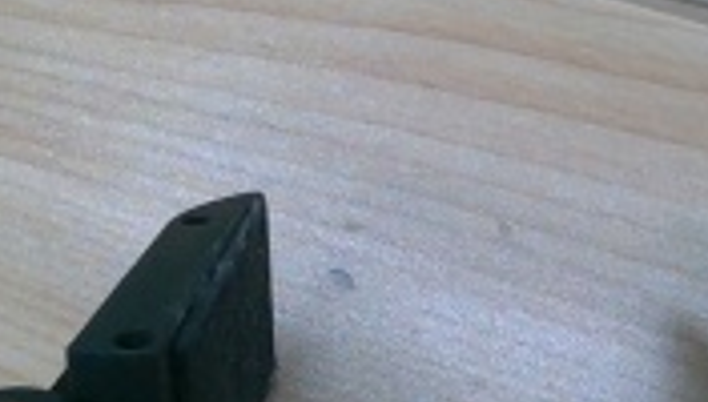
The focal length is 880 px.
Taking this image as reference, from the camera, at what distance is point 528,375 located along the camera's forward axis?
0.103 m

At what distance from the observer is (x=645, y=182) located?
0.116 meters

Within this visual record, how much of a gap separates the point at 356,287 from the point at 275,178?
2.0 cm

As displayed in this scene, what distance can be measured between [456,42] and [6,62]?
67 mm

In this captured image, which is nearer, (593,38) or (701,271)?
(701,271)

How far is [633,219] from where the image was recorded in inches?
4.45

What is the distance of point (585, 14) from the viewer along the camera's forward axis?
132mm

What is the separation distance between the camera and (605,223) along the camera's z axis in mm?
113

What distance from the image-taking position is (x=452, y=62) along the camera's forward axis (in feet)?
0.423

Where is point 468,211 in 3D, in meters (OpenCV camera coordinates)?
(0.015, 0.001, 0.115)

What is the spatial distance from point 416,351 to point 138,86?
0.189 ft

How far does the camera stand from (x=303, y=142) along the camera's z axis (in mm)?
123

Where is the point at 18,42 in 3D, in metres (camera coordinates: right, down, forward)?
(-0.050, -0.024, 0.137)

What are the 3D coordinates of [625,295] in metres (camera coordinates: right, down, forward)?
(0.034, 0.012, 0.107)

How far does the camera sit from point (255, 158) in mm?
122

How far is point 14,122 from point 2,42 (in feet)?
0.052

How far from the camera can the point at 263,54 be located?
0.434 ft
